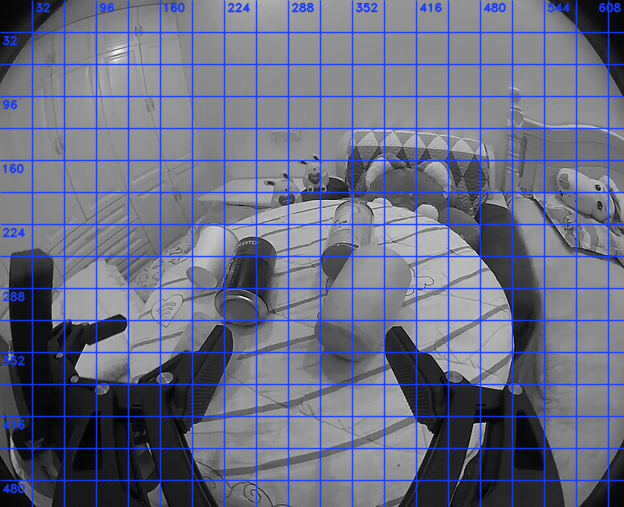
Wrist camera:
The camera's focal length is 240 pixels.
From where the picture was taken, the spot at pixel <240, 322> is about 27.6 centimeters away.
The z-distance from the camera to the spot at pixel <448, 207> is 77.8 centimeters.
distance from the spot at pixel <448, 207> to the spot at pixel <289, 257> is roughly 71.9 centimeters
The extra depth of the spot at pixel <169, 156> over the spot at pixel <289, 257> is 120.9 centimeters.
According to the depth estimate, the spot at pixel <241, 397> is 20.6 centimeters from the camera.
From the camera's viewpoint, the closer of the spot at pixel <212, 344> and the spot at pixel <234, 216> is the spot at pixel <212, 344>.
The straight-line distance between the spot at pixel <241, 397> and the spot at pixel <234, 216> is 116.5 centimeters.
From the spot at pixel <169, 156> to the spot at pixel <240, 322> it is 195.6 centimeters.
